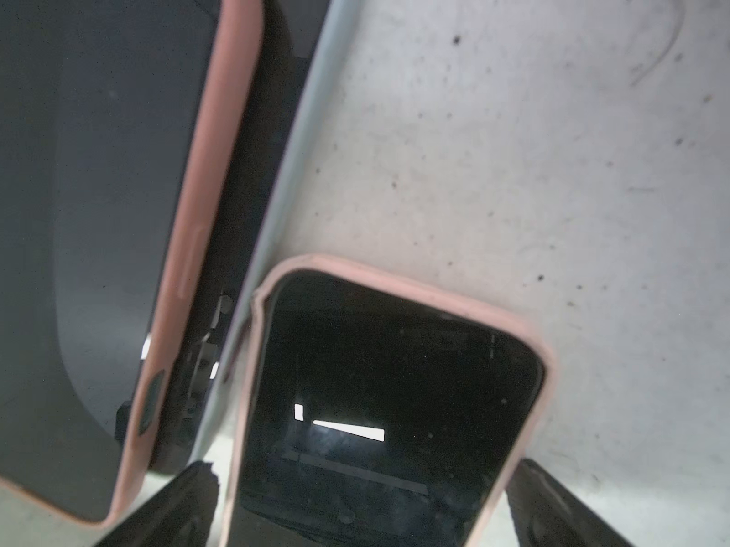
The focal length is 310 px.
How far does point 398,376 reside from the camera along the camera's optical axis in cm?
8.4

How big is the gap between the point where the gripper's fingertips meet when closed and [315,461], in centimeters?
1.6

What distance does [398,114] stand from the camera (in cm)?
7.0

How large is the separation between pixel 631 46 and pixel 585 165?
2.1 centimetres

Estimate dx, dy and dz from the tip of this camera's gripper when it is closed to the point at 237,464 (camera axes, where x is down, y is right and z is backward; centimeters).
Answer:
(0.3, -4.1, -0.4)

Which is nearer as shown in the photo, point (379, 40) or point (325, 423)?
point (379, 40)

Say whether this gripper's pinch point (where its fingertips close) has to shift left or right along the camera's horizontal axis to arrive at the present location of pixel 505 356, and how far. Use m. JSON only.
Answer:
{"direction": "right", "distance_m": 0.036}

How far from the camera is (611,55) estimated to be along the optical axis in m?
0.06

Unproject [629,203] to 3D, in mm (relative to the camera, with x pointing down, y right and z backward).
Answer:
(-14, 59, -69)

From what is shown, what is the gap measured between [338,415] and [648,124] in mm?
98

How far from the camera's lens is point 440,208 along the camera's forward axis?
75 mm

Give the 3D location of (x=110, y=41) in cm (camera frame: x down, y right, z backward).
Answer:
(-4.4, -5.1, -6.4)

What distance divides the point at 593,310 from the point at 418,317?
0.142 feet

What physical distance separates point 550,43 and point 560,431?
90 mm

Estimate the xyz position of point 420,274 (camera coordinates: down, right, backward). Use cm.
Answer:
(0.1, 1.4, -8.0)

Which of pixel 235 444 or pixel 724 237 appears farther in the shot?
pixel 235 444

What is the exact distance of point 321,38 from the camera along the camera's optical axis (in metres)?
0.06

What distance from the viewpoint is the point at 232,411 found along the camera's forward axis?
98mm

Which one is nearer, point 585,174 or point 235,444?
point 585,174

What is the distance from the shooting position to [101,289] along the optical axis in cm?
8.0

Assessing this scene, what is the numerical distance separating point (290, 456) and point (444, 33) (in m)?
0.11

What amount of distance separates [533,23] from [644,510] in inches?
4.89

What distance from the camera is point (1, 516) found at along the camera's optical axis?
13.1 cm

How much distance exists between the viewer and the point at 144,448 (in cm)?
8.8
